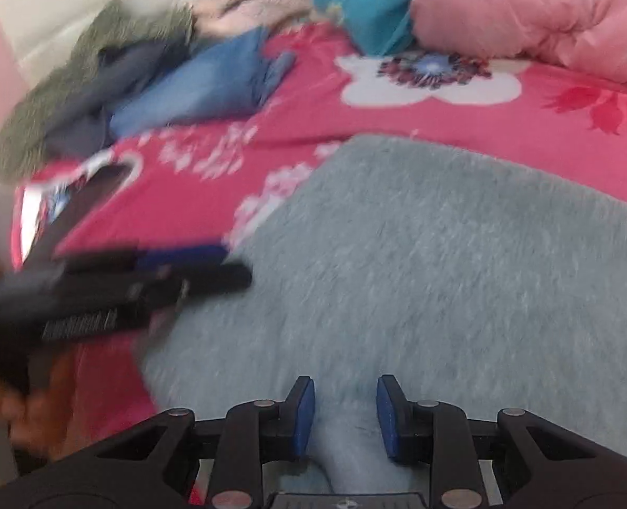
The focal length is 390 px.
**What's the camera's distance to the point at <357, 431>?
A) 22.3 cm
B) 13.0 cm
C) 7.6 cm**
B

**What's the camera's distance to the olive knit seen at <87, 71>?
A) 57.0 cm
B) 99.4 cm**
A

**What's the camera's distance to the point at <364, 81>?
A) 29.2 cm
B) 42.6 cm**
B

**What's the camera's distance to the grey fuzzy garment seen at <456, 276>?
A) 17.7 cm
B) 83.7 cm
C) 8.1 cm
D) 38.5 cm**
A

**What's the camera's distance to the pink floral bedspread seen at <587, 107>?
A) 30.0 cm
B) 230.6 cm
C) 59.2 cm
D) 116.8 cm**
A

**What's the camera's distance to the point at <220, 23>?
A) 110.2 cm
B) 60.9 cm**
B

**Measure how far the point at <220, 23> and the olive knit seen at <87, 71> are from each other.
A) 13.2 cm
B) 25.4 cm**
B

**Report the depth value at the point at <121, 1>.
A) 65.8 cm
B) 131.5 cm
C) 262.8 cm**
A

